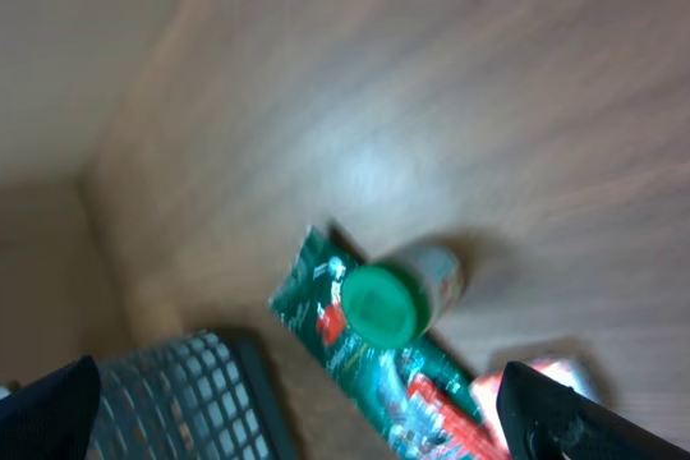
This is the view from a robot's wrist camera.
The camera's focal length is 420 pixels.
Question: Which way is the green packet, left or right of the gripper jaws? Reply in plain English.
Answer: Relative to my fingers, the green packet is on my right.

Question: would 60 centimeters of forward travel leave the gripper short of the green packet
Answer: no

